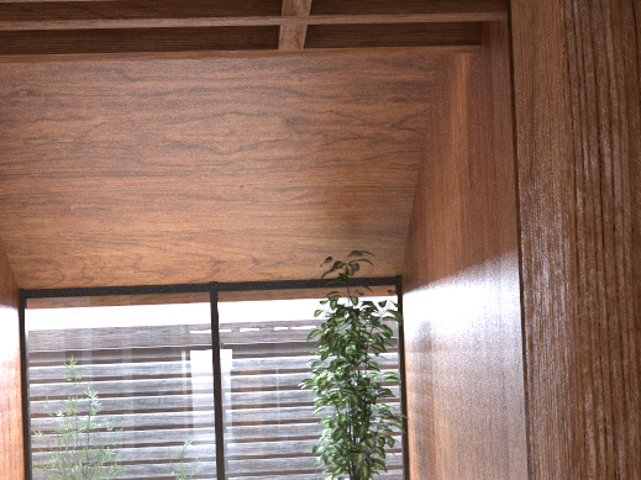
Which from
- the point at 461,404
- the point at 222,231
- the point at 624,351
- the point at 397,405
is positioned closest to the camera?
the point at 624,351

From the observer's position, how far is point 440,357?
5586 mm

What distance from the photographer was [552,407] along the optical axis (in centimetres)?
59

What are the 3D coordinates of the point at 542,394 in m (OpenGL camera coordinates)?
(0.13, -0.09, -0.61)

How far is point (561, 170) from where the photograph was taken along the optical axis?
0.57 metres

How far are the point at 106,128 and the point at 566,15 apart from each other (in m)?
5.30

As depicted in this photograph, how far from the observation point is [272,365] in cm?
684

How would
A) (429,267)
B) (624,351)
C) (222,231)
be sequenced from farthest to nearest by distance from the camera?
(222,231) > (429,267) > (624,351)

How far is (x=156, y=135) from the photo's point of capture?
5764 millimetres

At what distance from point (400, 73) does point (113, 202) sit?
70.9 inches

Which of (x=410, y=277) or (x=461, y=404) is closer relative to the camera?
(x=461, y=404)

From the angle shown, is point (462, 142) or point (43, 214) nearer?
point (462, 142)

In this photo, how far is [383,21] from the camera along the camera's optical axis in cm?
411

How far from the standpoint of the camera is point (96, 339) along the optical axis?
6.79 m

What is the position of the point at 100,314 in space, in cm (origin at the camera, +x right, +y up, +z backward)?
(-137, -46, -681)

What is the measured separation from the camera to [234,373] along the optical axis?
22.4 ft

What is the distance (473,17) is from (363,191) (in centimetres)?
223

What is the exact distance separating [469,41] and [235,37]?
940 mm

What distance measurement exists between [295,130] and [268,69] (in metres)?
0.46

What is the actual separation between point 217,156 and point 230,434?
6.14ft

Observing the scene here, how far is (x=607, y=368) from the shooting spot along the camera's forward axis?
0.55 metres

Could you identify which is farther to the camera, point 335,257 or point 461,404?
point 335,257

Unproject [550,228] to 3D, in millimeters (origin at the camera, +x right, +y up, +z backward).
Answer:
(124, 6, -591)
